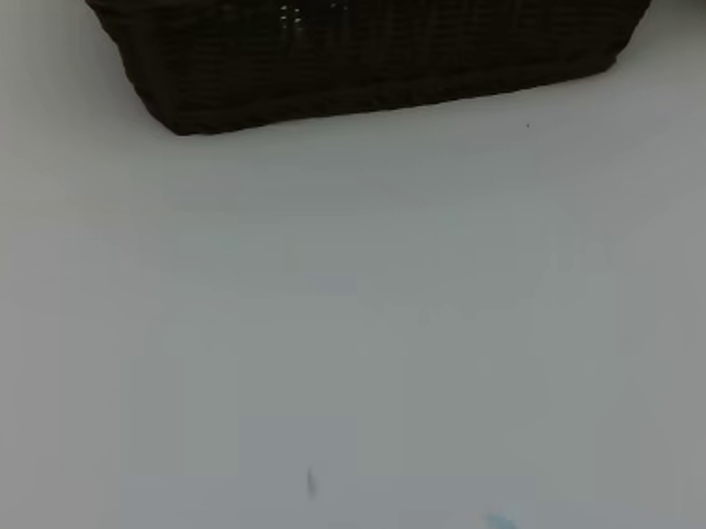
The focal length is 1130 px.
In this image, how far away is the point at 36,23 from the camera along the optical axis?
59.6 centimetres

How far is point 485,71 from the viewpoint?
55.5 centimetres

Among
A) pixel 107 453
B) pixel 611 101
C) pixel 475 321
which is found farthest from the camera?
pixel 611 101

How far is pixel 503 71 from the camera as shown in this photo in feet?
1.831

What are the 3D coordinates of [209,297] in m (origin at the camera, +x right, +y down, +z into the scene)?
(-0.061, 0.014, 0.484)

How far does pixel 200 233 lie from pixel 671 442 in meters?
0.221

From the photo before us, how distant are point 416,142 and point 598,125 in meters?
0.091

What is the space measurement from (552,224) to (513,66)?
87 mm

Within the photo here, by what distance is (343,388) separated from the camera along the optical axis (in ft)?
1.497

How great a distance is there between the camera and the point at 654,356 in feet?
1.547

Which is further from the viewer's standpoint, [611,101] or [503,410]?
[611,101]

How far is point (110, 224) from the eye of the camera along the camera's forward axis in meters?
0.509

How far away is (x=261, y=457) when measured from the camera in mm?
434

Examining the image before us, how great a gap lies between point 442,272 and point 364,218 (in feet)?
0.152

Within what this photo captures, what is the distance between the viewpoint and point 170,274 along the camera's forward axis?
49.2 centimetres

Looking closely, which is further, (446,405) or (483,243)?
(483,243)

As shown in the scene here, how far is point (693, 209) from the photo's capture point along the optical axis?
0.527 metres

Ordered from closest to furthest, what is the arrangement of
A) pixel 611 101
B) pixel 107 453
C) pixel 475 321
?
pixel 107 453
pixel 475 321
pixel 611 101

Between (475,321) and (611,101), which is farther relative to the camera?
(611,101)

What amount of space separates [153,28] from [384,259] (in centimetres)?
13.8

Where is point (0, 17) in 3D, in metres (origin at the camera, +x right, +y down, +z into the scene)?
(-0.181, -0.127, 0.598)

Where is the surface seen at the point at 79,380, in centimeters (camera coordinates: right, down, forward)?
(-11.0, 4.7, 45.5)

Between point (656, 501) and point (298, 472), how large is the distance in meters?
0.137
